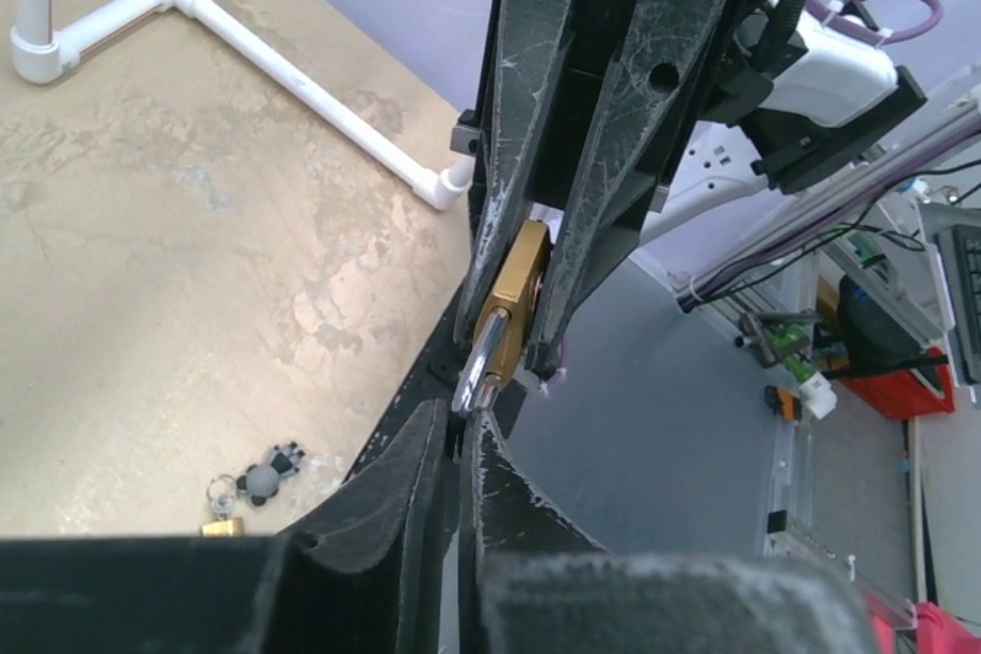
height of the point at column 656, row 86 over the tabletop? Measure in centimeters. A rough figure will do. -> 47 centimetres
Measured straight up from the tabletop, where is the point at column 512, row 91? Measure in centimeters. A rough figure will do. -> 44 centimetres
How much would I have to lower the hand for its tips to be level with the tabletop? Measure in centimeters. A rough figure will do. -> 41 centimetres
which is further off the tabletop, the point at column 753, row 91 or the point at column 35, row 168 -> the point at column 753, row 91
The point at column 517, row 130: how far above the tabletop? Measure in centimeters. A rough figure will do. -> 44 centimetres
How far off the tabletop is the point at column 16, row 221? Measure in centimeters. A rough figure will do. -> 0 centimetres
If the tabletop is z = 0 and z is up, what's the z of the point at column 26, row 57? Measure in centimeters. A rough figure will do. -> 4 centimetres
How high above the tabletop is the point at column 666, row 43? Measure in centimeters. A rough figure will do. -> 47 centimetres
